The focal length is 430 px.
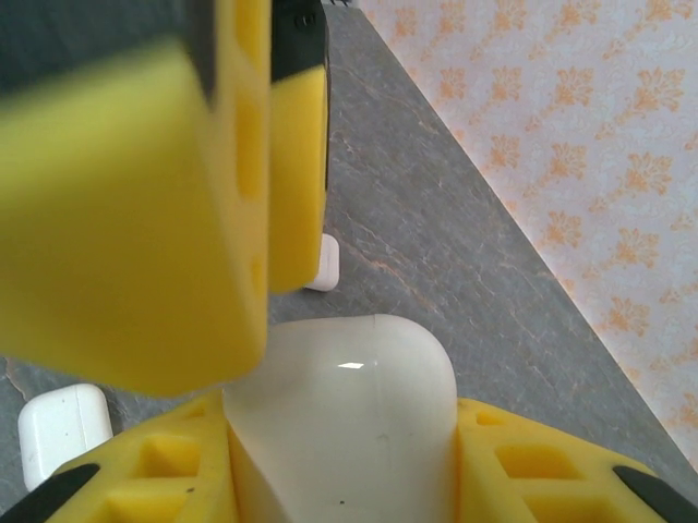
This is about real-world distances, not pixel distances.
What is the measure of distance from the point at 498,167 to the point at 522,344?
28.7cm

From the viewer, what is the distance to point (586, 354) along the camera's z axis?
1.780 feet

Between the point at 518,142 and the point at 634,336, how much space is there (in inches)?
12.21

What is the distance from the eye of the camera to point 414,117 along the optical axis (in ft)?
2.106

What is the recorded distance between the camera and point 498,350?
0.473m

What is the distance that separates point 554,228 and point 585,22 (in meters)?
0.265

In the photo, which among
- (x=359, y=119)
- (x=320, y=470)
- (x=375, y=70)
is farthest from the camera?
(x=375, y=70)

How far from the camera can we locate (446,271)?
0.499 m

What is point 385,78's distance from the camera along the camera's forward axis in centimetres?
66.2

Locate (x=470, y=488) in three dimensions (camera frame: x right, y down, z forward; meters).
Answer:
(0.017, 0.034, 0.062)

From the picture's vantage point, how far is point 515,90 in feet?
1.988

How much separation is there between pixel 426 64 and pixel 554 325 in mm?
456

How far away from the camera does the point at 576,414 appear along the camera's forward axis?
18.81 inches

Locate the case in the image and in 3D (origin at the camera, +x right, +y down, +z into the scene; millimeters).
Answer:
(349,381), at (-1, 21, 71)

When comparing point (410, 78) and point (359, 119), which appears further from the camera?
point (410, 78)

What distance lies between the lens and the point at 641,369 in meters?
0.568

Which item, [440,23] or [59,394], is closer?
[59,394]

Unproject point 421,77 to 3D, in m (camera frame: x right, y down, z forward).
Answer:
(0.114, -0.301, 0.709)
